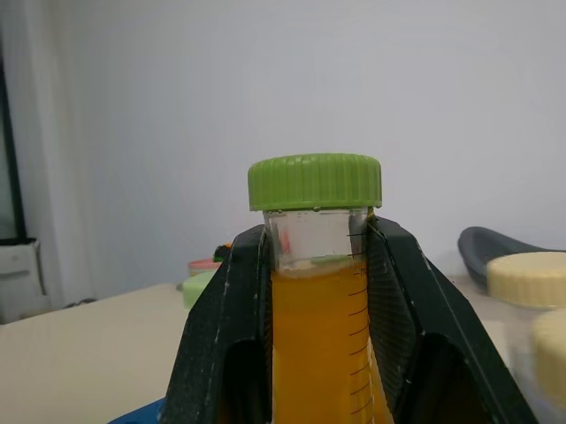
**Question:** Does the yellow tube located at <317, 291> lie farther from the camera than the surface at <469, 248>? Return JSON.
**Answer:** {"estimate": false}

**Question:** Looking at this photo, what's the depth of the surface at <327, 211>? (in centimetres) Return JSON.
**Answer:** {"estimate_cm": 7.8}

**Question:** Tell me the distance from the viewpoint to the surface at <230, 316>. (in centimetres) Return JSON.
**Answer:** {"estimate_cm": 6.1}

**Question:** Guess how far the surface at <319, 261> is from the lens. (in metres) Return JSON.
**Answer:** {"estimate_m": 0.081}

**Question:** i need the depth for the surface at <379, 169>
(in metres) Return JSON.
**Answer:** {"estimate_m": 0.085}

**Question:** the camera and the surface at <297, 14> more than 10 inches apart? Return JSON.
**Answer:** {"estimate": true}

